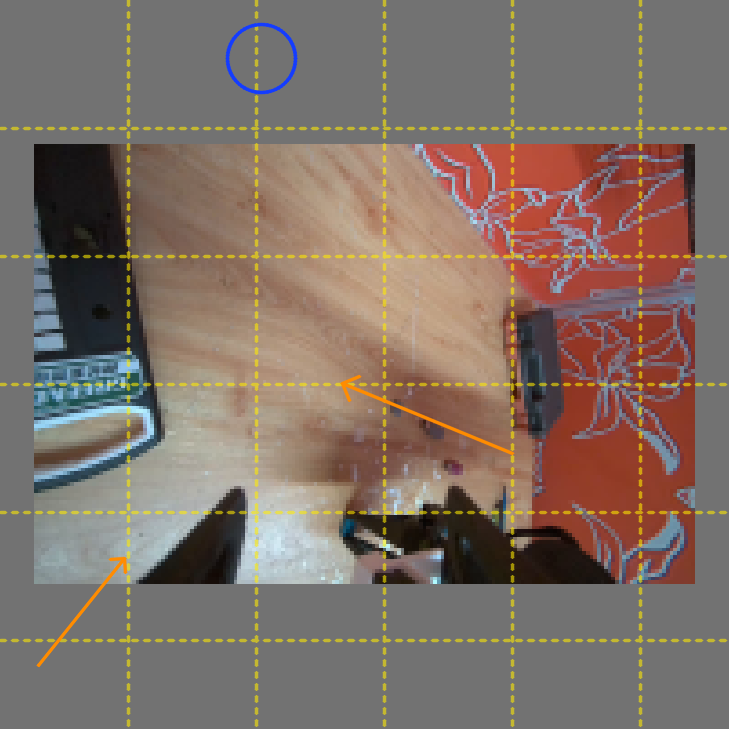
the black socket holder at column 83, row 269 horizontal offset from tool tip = Left: 16.9cm.
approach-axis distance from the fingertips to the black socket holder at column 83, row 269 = 10.5cm.
